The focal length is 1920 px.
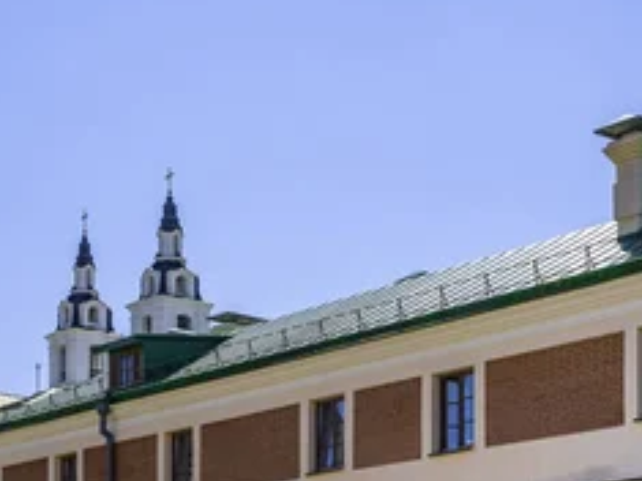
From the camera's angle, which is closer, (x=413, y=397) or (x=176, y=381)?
(x=413, y=397)

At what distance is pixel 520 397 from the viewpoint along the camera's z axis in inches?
1128

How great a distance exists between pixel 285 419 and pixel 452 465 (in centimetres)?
486

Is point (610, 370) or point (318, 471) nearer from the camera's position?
point (610, 370)

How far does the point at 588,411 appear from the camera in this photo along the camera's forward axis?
27358 millimetres

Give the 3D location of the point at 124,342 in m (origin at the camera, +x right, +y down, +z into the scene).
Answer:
(-4.03, 2.10, 39.35)

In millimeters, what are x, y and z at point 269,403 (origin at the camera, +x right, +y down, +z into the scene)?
(-931, 2914, 34330)

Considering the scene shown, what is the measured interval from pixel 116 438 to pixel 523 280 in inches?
464

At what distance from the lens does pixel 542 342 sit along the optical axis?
28368 millimetres

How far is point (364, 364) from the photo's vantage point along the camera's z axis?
1257 inches

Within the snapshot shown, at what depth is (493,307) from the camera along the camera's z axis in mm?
28980

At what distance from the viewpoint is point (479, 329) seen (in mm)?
29511

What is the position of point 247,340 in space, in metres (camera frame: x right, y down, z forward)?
(-1.47, 1.98, 38.16)

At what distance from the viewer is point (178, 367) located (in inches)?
1528

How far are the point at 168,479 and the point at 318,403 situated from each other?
5.06 meters

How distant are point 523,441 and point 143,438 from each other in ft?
37.7

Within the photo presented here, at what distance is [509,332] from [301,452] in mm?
5799

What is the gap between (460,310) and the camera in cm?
2958

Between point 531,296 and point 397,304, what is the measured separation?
5005 mm

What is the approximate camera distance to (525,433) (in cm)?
2843

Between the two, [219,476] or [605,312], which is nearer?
[605,312]
